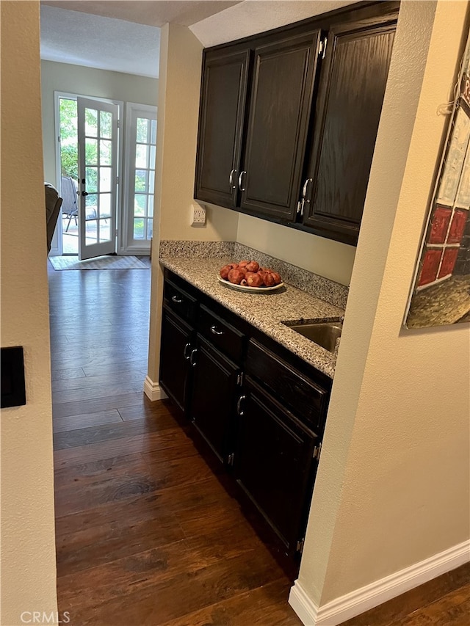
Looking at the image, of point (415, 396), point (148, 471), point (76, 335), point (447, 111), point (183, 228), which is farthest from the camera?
point (76, 335)

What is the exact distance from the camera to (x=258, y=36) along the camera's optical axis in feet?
7.02

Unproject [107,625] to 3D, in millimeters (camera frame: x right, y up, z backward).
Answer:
(-429, -1053, -1558)

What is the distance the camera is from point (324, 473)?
153cm

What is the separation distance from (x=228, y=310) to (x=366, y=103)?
1.00m

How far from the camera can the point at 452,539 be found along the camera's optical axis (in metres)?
1.90

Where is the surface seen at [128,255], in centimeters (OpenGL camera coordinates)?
(-157, 84, -678)

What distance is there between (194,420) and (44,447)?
1.65 metres

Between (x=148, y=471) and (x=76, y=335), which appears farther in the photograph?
(x=76, y=335)

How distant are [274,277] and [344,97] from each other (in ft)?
2.98

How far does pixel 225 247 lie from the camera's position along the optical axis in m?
3.00

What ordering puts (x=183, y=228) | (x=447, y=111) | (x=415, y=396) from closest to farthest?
1. (x=447, y=111)
2. (x=415, y=396)
3. (x=183, y=228)

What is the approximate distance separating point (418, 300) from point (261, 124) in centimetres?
127

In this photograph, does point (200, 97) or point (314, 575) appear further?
point (200, 97)

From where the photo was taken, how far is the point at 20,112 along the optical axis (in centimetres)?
72

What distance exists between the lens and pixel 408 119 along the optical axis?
1.13 m

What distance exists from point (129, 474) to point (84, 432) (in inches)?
18.2

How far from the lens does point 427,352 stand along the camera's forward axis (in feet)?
4.74

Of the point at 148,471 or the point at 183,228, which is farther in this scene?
the point at 183,228

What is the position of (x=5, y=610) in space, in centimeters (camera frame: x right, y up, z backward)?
(-47, -60, -94)

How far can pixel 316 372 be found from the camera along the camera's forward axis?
1.57 meters

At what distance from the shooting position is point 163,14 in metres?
2.29

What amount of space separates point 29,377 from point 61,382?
2421mm
